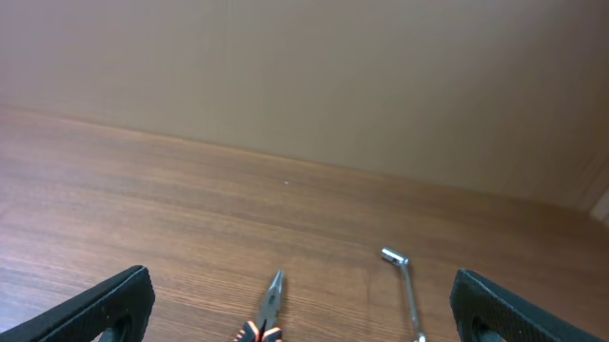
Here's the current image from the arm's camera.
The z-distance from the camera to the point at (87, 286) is 29.5cm.
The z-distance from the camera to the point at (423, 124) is 58.8cm.
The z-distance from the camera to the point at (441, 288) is 36.7cm.
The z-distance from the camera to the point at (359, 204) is 51.3cm.
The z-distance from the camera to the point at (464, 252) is 44.0cm.
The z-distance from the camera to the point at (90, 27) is 57.3cm.
